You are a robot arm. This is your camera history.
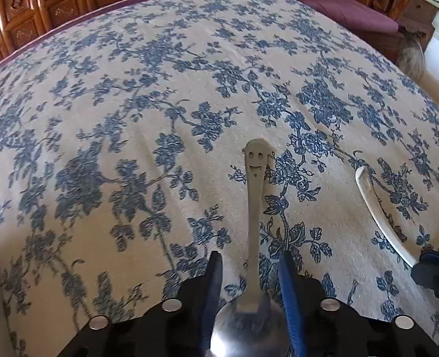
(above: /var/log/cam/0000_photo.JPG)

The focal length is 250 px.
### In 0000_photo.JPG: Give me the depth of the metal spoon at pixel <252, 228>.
Approx. 0.152 m

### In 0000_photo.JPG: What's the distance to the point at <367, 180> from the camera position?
Approx. 0.164 m

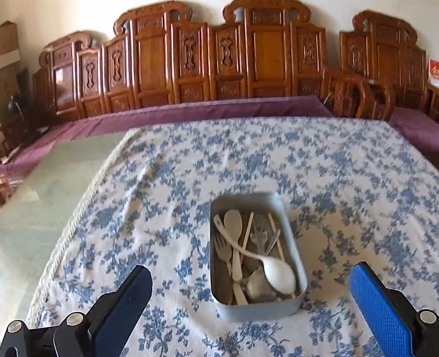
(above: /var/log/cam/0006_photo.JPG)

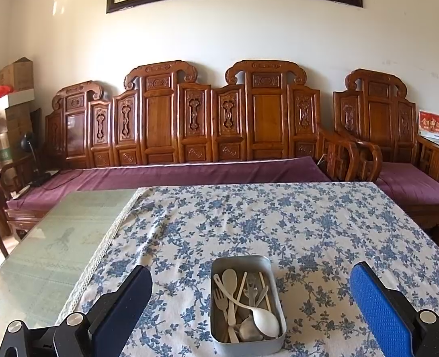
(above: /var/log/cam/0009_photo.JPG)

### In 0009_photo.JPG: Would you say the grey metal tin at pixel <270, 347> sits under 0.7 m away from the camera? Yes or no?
Yes

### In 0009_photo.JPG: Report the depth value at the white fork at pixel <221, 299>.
Approx. 0.450 m

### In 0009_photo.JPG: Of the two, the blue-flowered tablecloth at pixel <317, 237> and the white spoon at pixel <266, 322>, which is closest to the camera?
The white spoon

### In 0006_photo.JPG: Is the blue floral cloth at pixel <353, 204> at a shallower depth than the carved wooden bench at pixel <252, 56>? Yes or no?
Yes

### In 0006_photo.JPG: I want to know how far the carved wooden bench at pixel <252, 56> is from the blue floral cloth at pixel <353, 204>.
Approx. 1.179 m

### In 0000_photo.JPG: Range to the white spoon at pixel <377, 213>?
Approx. 0.150 m

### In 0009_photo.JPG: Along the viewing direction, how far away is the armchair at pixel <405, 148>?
Approx. 1.434 m

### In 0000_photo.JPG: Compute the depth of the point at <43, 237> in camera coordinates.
Approx. 0.151 m

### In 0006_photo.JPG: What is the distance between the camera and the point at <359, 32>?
Approx. 1.187 m

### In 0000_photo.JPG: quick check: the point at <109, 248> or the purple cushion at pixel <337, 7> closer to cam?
The point at <109, 248>

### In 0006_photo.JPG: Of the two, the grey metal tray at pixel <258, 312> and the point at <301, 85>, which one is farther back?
The point at <301, 85>

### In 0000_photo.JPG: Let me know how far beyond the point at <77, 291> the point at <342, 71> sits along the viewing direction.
Approx. 0.125 m

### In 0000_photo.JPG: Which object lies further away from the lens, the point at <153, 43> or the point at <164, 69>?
The point at <153, 43>

